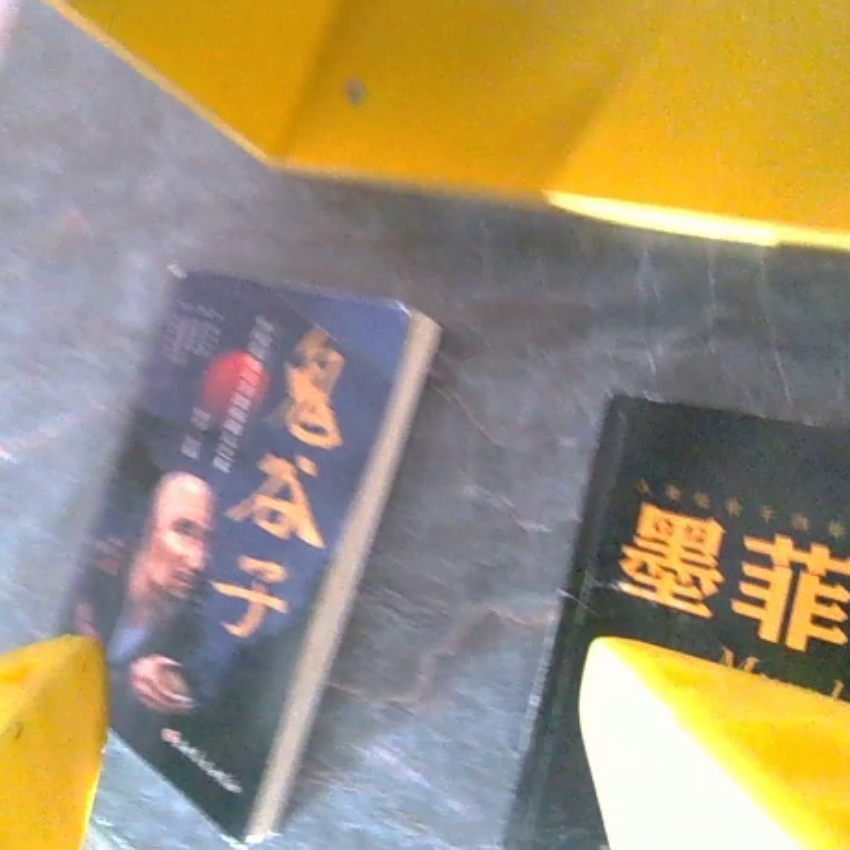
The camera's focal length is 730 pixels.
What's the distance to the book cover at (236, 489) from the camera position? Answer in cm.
30.4 centimetres
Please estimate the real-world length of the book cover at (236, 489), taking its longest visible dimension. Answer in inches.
8.1 inches
